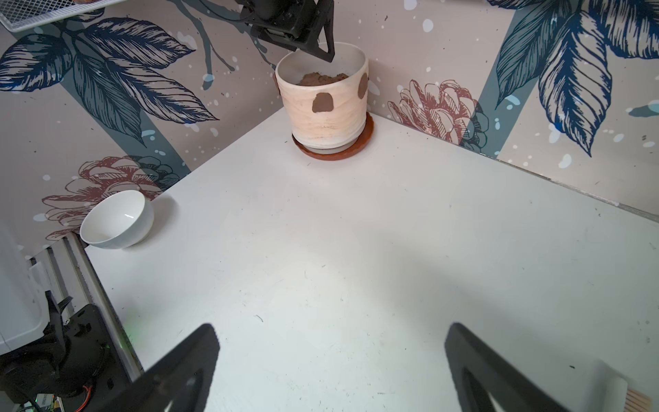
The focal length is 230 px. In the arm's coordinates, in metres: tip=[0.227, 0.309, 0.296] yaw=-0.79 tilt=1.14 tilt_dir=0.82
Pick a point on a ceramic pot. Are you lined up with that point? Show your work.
Ceramic pot: at (326, 110)
Where the gripper would land, going straight down: (345, 382)
Error right in the image ≈ -0.025 m
Error up in the image ≈ 0.414 m
Image right, in the arm's axes = (cos(yaw), sin(yaw)) = (cos(-0.79), sin(-0.79)) = (0.704, -0.710)
Image up, in the arm's axes = (-sin(yaw), cos(yaw)) = (0.710, 0.704)
Move = error right × image right + error up × image up = -0.025 × (0.704, -0.710) + 0.414 × (0.710, 0.704) = (0.276, 0.309) m
New position = tip + move = (0.227, 0.309) + (0.276, 0.309) = (0.503, 0.618) m
Length of the move = √(0.276² + 0.309²) = 0.414 m
Lined up (within 0.02 m)? 0.414 ≥ 0.02, so no
